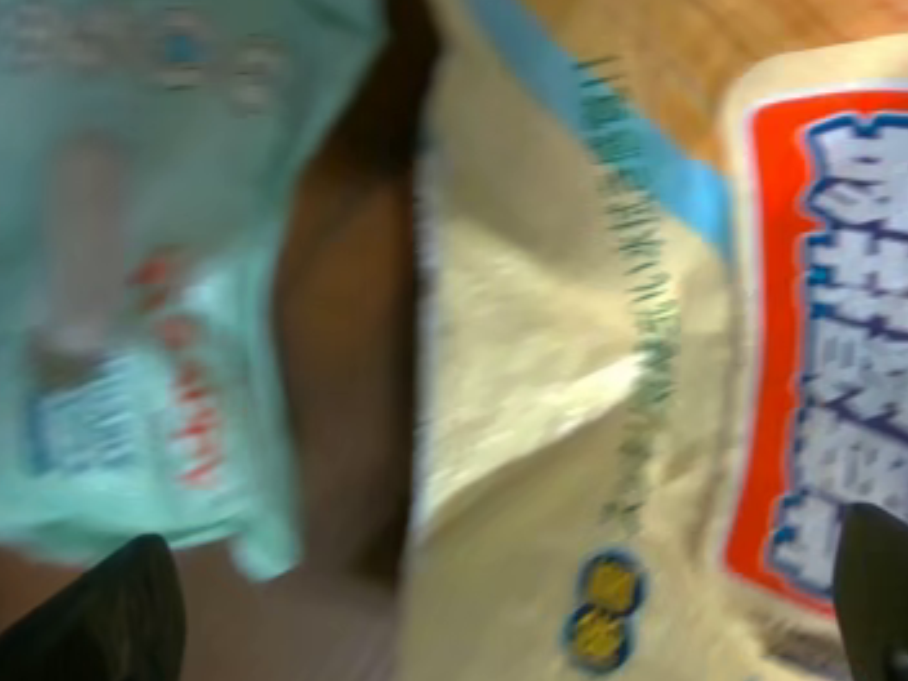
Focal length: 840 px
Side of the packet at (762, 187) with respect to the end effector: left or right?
Hmm, right.

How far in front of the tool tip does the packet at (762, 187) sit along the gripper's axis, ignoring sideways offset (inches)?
The packet at (762, 187) is 2.0 inches ahead.

